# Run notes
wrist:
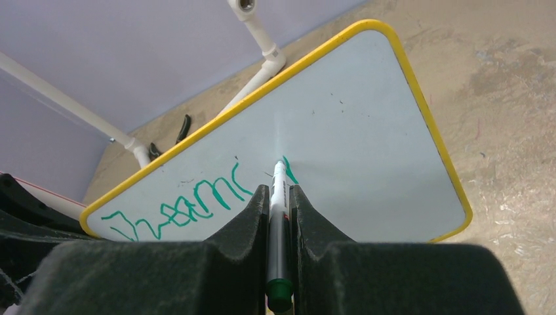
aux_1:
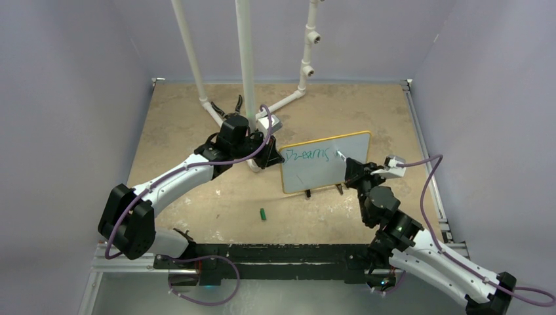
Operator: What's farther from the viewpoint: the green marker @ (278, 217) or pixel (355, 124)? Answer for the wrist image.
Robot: pixel (355, 124)
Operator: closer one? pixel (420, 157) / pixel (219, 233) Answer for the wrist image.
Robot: pixel (219, 233)
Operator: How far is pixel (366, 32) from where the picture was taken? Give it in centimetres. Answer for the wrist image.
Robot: roughly 17.7 cm
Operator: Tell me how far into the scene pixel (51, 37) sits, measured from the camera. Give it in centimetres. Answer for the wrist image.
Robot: roughly 65.6 cm
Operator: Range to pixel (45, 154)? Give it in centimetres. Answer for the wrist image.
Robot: roughly 76.2 cm
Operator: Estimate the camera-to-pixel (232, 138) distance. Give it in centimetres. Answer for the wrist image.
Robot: roughly 21.2 cm
